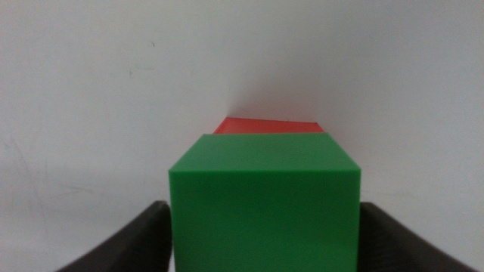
1. fingertips to the red cube at (268, 126) under 0.16 meters? Return JSON.
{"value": true}
2. distance gripper fingertips→the green cube at (265, 208)? Use meters. Return JSON.
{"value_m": 0.024}
